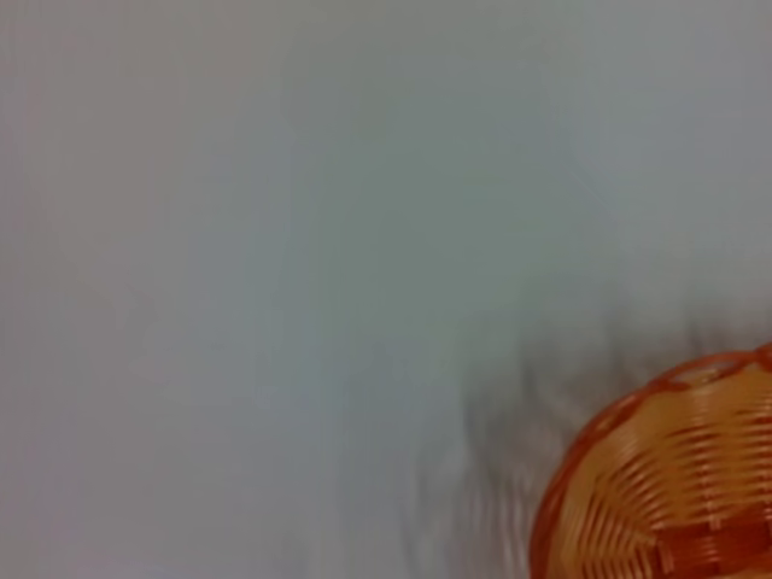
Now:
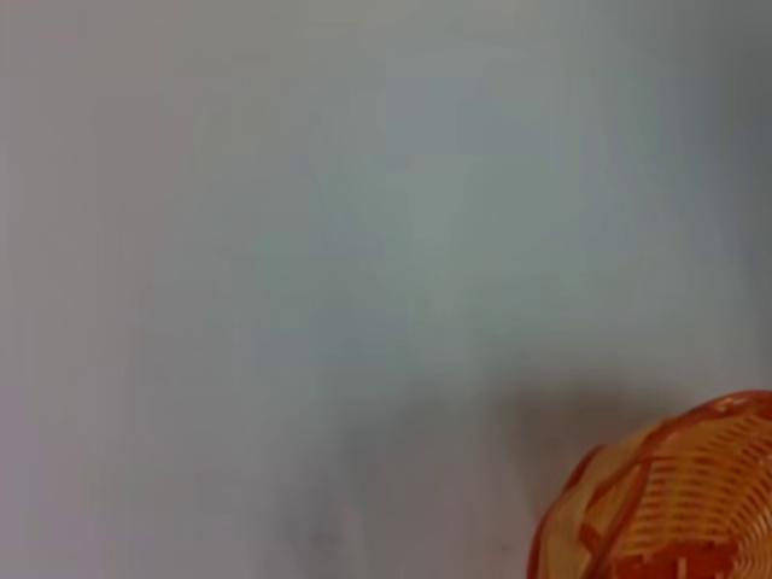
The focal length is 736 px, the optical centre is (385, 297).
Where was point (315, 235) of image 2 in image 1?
[517, 242]
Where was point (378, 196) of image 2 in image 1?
[580, 207]
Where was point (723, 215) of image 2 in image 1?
out of view
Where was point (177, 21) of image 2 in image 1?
[406, 47]
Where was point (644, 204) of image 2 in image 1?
out of view
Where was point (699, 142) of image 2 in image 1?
out of view
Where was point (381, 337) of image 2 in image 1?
[576, 342]
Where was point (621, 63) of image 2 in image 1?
out of view
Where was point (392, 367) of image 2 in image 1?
[586, 371]
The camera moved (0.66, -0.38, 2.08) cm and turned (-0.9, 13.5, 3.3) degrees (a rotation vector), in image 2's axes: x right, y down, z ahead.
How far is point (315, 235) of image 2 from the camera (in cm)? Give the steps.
In image 1: (517, 242)
Lens distortion: small
With the camera's turn undone = (517, 242) rotated by (0.9, -13.5, -3.3) degrees = (339, 229)
Disparity in x = 339 - 315 = 24 px
Pixels from centre = 339 - 385 = -46 px
Depth = (focal length × move right - pixels from centre × move ahead) / disparity = (736 × 0.66 - (-46) × 2.08) / 24 = (485.76 - (-95.68)) / 24 = 581.44 / 24 = 24.2 cm
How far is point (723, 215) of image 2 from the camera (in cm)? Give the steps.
In image 1: out of view, so can't triangulate
Depth by eye ≈ 29.6 cm
